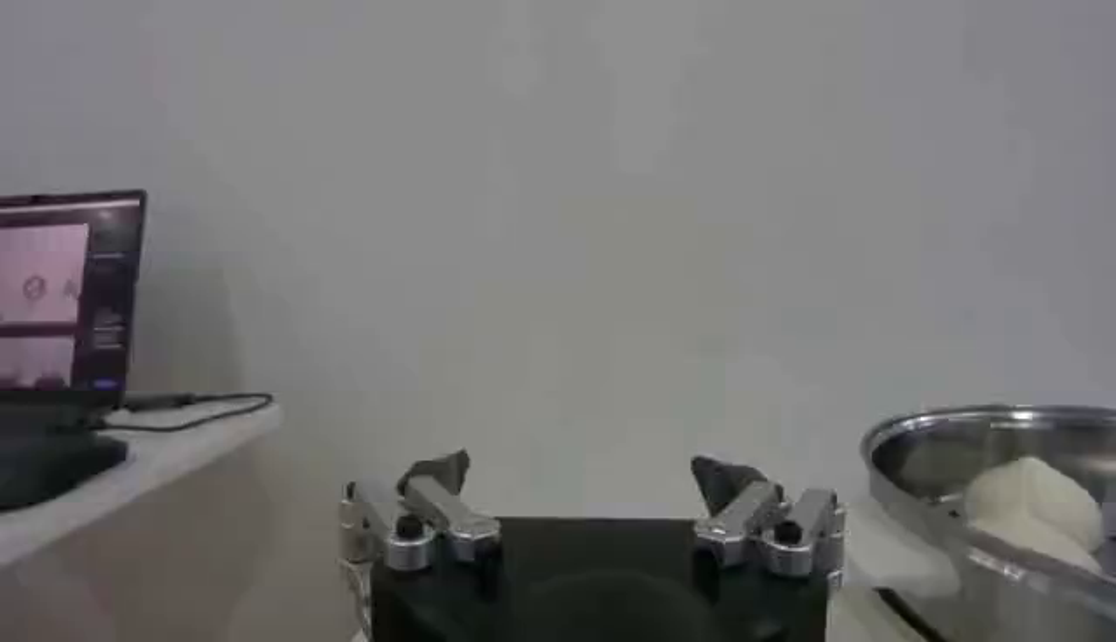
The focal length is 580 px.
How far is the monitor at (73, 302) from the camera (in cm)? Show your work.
Physical span ≈ 24.6 cm
Edges: (73, 196), (73, 402)
Span in pixels = 402 - 196 = 206 px
Depth = focal length · physical span / span in pixels = 580 · 24.6 / 206 = 69.3 cm
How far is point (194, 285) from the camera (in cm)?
78.6
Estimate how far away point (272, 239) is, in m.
0.754
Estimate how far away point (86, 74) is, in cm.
76.7
